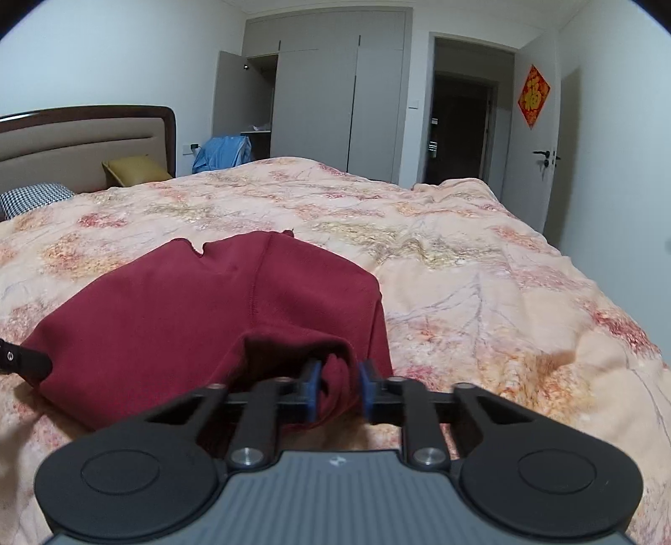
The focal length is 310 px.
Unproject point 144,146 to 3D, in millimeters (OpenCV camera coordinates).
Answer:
(-1367, -1024, 1686)

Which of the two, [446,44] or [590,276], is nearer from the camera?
[590,276]

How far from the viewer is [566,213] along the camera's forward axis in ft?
6.236

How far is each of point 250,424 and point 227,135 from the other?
3.442 meters

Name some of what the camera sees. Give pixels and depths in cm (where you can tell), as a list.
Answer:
- headboard [84,138]
- yellow pillow [134,170]: 151.3 cm
- checked pillow [34,197]
- bedspread [482,273]: 39.5 cm

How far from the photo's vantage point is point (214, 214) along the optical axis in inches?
25.59

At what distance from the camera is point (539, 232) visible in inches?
72.14

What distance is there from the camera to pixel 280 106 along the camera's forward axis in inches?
106.66

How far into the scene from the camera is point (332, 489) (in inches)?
1.91

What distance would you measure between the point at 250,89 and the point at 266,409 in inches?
149.54

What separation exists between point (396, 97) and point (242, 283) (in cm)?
287.6

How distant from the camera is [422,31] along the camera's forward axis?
205.4cm

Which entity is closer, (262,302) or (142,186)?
(262,302)

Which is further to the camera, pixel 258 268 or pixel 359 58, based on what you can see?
pixel 359 58

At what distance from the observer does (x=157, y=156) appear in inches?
71.81

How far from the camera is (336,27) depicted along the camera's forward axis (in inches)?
87.80

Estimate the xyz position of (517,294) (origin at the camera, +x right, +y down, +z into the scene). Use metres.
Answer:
(0.218, 0.003, 0.336)

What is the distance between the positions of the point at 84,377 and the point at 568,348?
1.244 ft
